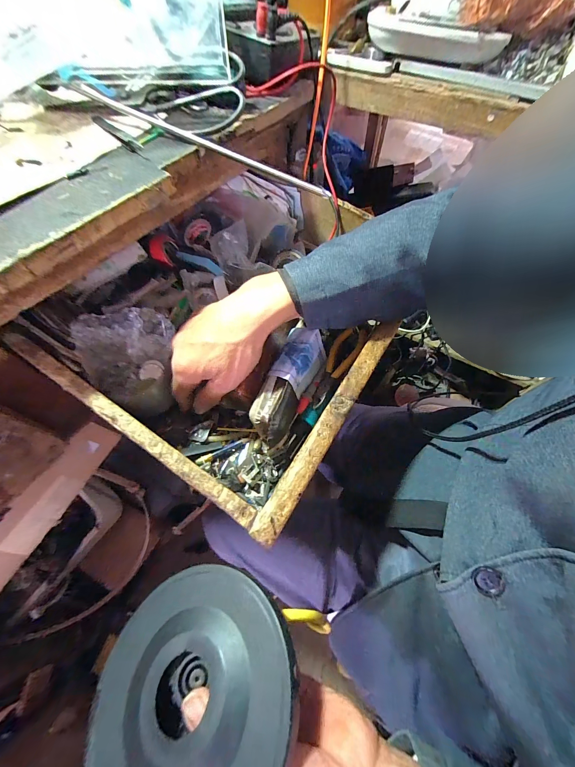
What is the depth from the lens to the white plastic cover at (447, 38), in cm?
34.6
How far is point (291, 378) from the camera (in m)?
0.286
